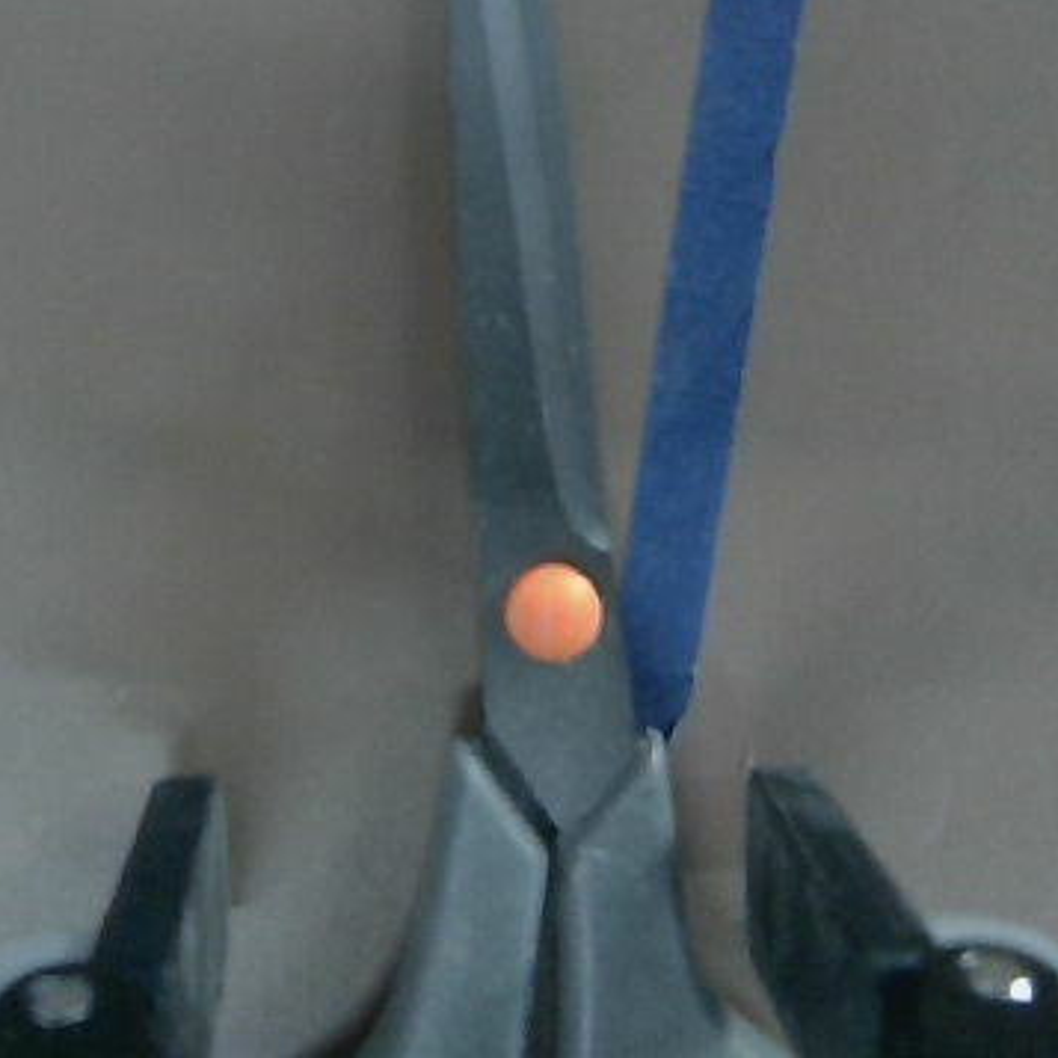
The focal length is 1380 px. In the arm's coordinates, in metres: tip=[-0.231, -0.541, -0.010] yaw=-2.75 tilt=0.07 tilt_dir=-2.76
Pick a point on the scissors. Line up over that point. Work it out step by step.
Scissors: at (546, 940)
Going straight down, the gripper lands at: (482, 846)
Gap right in the image ≈ 0.005 m
Gap up in the image ≈ -0.002 m
Image right, in the arm's axes = (cos(yaw), sin(yaw)) = (cos(-2.75), sin(-2.75)) = (-0.924, -0.382)
Image up, in the arm's axes = (-sin(yaw), cos(yaw)) = (0.382, -0.924)
Move = gap right · image right + gap up · image up = 0.005 · (-0.924, -0.382) + (-0.002) · (0.382, -0.924) = (-0.005, 0.000) m
New position = tip + move = (-0.231, -0.541) + (-0.005, 0.000) = (-0.236, -0.541) m
Length of the move = √((-0.005)² + 0.000²) = 0.005 m
Already lined up (within 0.02 m)? 0.005 < 0.02, so yes
